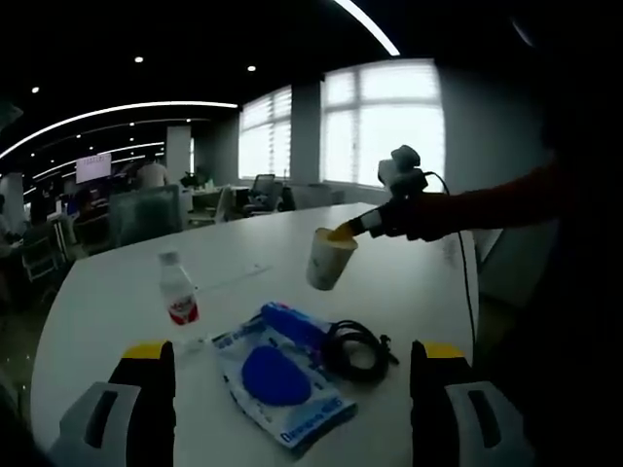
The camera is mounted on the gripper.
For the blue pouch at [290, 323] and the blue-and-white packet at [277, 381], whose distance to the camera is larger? blue pouch
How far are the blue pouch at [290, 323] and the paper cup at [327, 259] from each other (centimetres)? 13.4
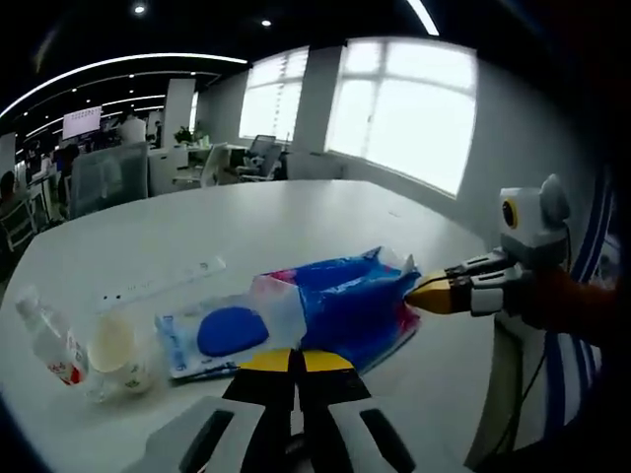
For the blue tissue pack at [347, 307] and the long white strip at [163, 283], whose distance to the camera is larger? long white strip
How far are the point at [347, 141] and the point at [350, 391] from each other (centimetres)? 288.4
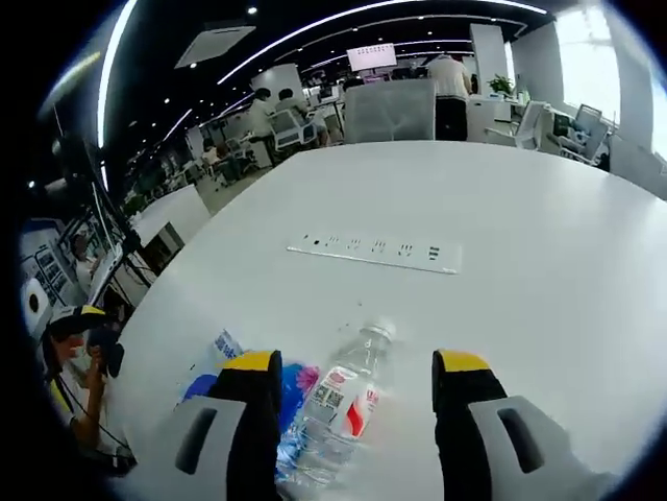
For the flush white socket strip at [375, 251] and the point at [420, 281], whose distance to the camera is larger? flush white socket strip at [375, 251]
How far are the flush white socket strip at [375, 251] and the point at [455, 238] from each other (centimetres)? 12.9
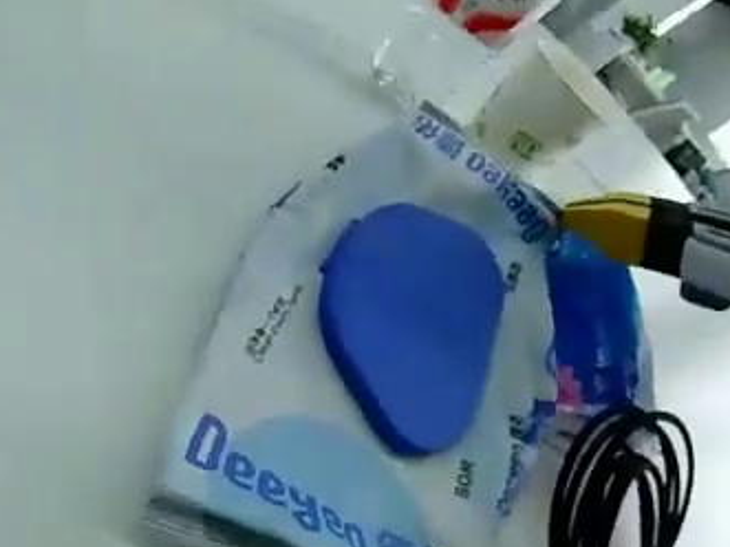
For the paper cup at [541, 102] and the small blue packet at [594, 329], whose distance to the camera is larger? paper cup
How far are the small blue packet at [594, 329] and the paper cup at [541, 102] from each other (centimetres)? 13.4
